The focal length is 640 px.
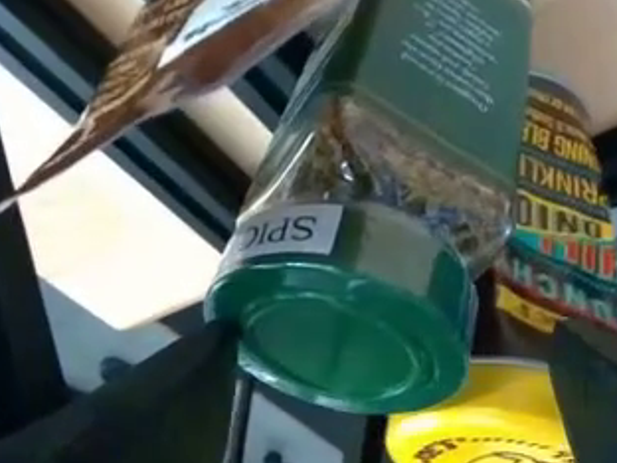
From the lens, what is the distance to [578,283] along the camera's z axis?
0.139m

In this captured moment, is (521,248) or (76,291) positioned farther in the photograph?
(76,291)

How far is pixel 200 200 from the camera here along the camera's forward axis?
0.219 metres

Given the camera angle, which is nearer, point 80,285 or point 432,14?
point 432,14

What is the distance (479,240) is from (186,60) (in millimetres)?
61

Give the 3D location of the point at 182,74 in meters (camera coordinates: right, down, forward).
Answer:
(-0.015, -0.018, 0.074)

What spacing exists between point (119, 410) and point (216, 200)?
151 millimetres

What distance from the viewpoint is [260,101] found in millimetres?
187

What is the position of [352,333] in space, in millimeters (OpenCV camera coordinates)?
(7, 16, 102)

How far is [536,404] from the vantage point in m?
0.111

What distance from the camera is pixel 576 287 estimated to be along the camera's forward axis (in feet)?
0.452

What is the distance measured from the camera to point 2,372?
92mm

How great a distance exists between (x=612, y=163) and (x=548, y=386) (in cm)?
10.6

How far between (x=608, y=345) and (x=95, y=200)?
20.9 centimetres

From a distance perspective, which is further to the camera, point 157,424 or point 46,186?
point 46,186

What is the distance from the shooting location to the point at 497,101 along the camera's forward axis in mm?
131

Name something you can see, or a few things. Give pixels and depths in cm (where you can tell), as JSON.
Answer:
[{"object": "brown packet", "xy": [212, 10]}, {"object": "green-lidded jar", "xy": [374, 230], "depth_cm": 9.9}]

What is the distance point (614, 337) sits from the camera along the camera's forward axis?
9.5 centimetres
